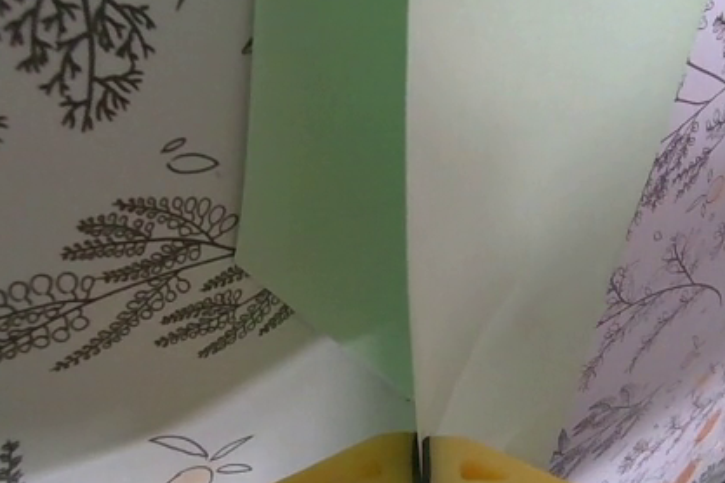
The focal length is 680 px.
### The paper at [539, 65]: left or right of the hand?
Right

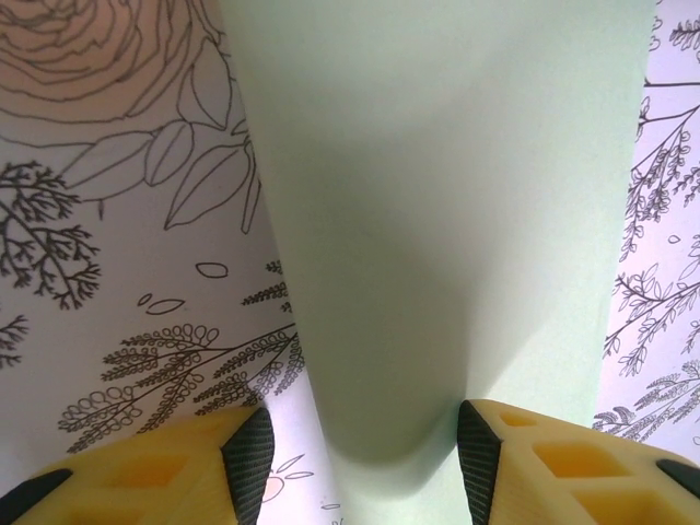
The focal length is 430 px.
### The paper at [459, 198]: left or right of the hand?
Right

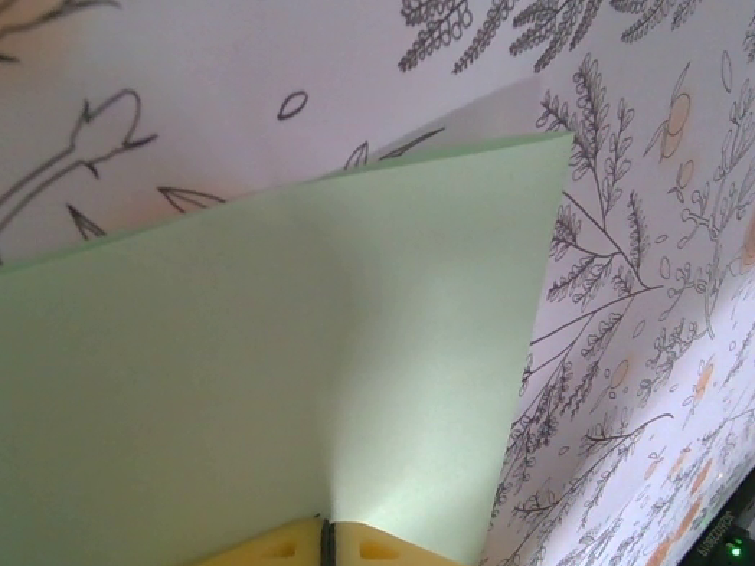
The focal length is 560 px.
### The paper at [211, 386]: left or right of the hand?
Left

